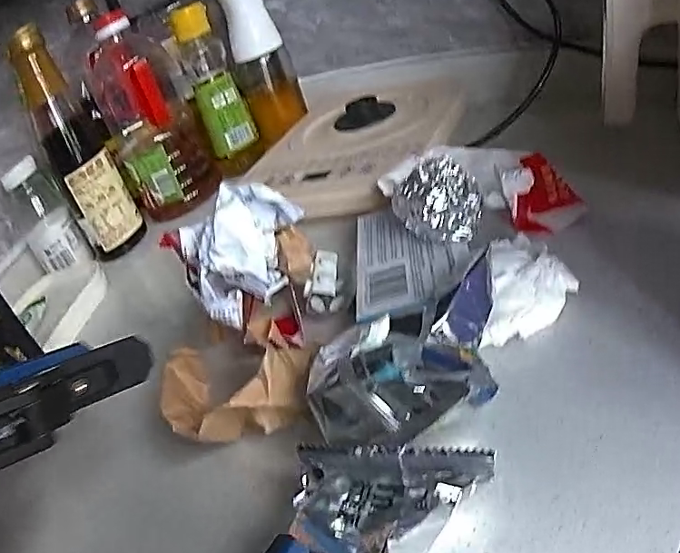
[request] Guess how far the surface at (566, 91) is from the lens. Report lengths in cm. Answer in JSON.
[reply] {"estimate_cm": 48.0}
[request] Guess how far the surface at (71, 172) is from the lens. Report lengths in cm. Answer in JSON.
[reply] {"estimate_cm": 47.1}
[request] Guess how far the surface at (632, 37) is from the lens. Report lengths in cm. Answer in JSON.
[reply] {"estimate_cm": 32.0}
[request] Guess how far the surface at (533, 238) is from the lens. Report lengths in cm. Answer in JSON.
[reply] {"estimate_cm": 31.8}
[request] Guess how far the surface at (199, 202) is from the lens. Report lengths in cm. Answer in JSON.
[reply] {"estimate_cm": 53.9}
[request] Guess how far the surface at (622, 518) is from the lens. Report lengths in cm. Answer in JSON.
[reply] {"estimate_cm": 16.9}
